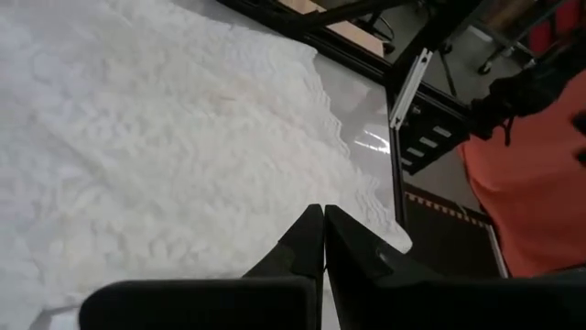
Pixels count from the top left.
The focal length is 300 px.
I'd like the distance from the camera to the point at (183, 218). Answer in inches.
11.6 in.

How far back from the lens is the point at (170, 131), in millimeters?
342 mm.

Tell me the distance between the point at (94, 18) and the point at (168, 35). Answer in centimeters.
9.0 cm.

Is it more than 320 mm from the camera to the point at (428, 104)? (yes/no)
Yes.

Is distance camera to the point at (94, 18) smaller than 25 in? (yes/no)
Yes.

